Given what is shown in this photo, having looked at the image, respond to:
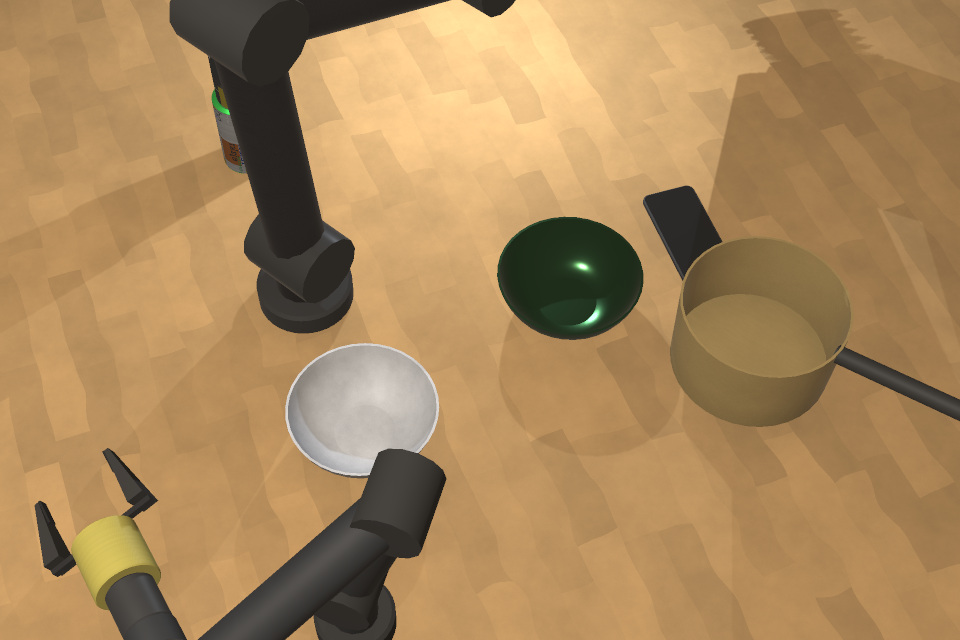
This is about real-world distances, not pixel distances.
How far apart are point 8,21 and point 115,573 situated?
104.4 centimetres

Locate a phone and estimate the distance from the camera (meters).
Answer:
(681, 225), 1.777 meters

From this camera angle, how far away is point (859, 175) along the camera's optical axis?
1840mm

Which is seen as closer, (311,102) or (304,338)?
(304,338)

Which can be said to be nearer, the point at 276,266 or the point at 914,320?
the point at 276,266

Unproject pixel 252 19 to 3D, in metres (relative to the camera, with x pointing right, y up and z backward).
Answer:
(-0.208, 0.274, -1.244)

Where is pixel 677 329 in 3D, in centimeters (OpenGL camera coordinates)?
(23.3, -1.1, -160.6)

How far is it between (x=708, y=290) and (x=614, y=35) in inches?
19.05

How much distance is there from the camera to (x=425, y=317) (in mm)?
1699

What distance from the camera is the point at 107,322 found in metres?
1.688

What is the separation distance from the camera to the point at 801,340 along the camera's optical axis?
1.683 metres

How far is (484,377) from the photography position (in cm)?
165.1

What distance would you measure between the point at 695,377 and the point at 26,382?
0.799 meters

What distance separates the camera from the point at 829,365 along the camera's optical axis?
1.544m

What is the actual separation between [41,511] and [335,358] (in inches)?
15.49

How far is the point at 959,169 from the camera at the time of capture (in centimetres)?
184.9

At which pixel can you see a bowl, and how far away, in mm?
(360, 407), 1620 mm

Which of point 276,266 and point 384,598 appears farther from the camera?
point 276,266

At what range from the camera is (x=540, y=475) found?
1.577m
